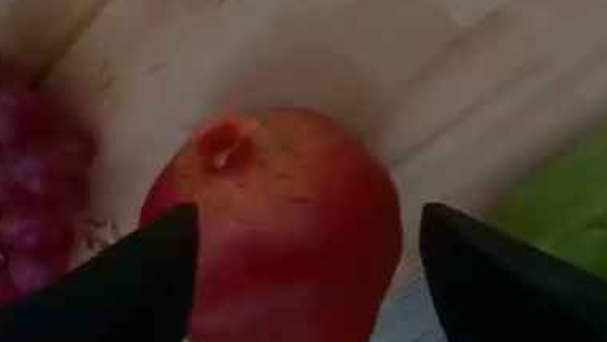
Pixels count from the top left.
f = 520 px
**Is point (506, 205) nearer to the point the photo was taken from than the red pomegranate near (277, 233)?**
no

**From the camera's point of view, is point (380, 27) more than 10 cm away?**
yes

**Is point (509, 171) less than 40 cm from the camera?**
yes

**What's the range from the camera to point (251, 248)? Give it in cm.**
Looks like 11.8 cm.

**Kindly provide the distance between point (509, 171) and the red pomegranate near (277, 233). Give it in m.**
approx 0.107 m

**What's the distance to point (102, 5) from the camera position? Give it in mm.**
Close to 172 mm.

